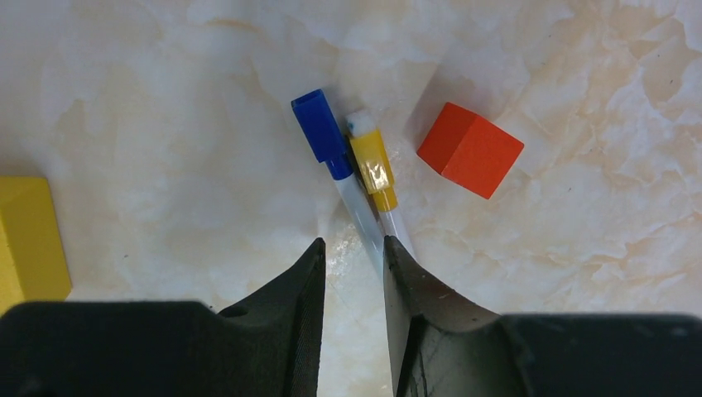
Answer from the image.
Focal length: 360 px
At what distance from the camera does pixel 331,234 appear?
16.0 centimeters
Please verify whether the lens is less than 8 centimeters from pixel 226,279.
no
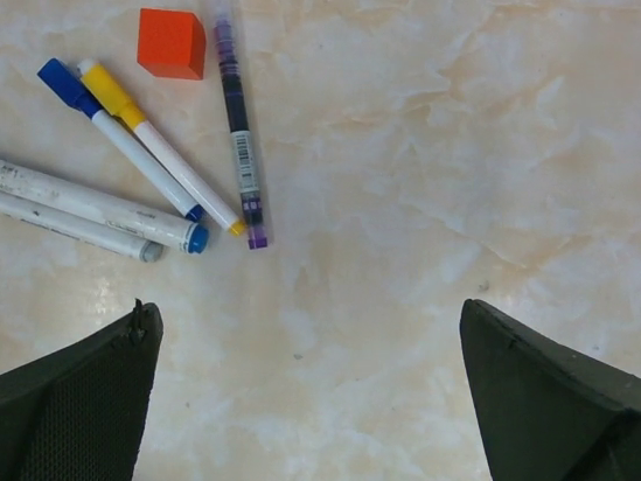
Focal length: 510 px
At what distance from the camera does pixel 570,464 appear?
8.7 centimeters
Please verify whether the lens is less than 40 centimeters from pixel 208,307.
yes
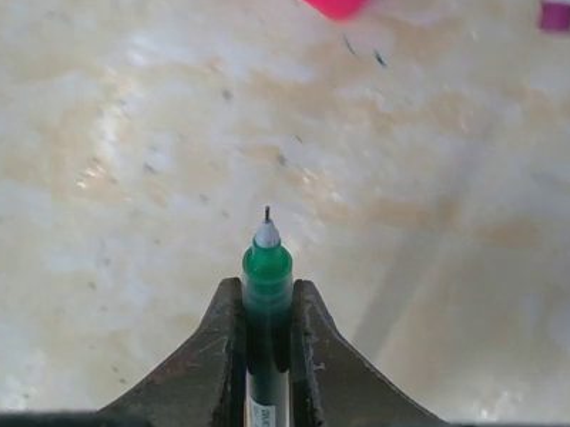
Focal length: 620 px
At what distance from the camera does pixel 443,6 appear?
18.7 centimeters
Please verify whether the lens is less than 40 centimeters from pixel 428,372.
yes
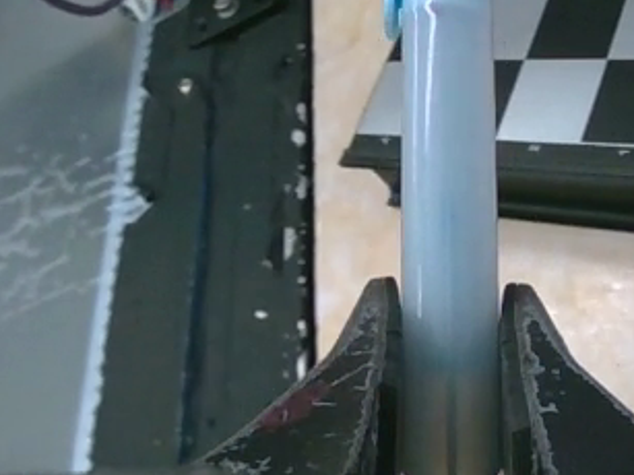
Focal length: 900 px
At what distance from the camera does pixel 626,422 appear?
8.6 centimeters
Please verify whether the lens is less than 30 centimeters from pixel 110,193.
no
